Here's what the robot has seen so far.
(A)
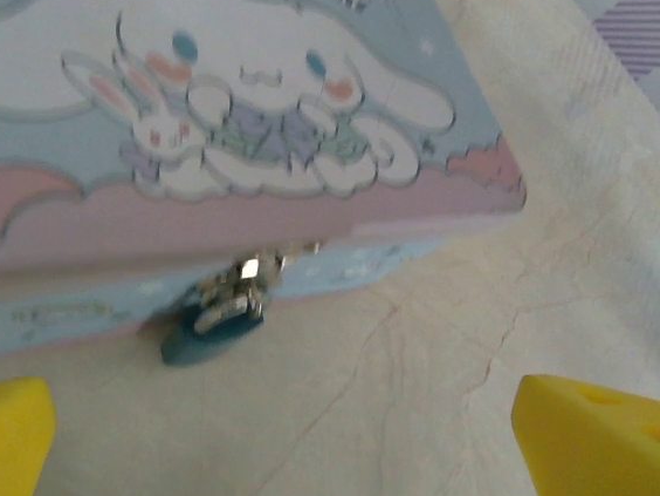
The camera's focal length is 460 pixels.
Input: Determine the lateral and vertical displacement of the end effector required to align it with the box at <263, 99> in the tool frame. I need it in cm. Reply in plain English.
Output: Translate 0.4 cm left and 5.3 cm up.
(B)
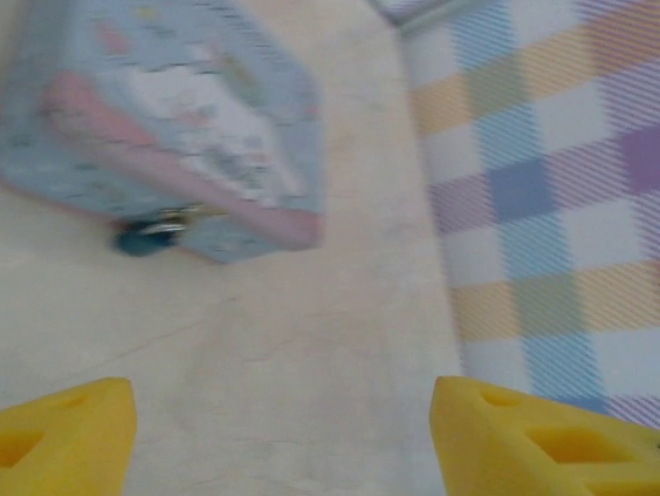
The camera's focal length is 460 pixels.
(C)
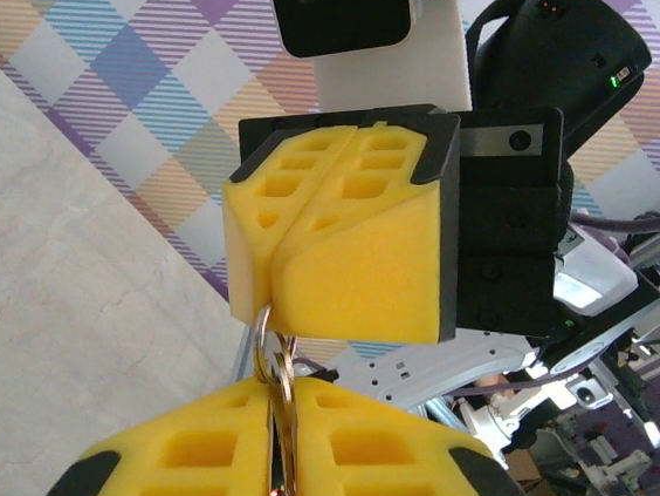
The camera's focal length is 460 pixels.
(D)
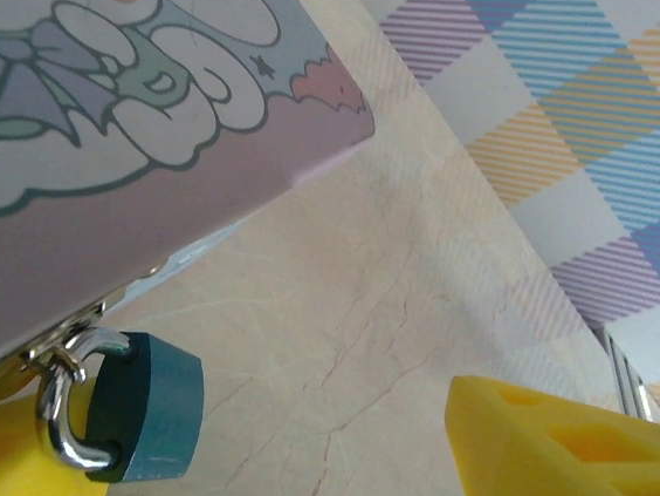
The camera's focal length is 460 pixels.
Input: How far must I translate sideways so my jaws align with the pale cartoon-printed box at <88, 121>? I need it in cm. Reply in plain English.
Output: Should be 2.3 cm left.
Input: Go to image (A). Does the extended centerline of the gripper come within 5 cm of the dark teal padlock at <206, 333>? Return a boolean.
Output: true
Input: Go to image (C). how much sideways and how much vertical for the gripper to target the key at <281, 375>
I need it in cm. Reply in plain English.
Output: The move is 0.0 cm left and 1.2 cm up.
